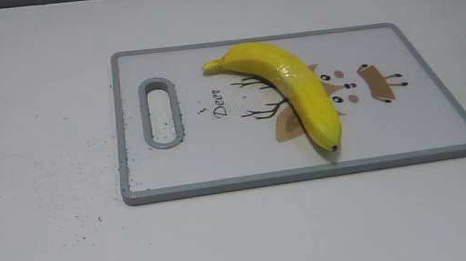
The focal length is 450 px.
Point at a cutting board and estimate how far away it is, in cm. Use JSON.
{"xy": [198, 134], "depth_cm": 46.0}
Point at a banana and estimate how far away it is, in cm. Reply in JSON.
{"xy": [266, 60], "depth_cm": 48.6}
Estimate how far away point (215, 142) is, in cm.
45.2
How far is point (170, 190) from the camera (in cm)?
41.1
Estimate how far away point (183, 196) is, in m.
0.414
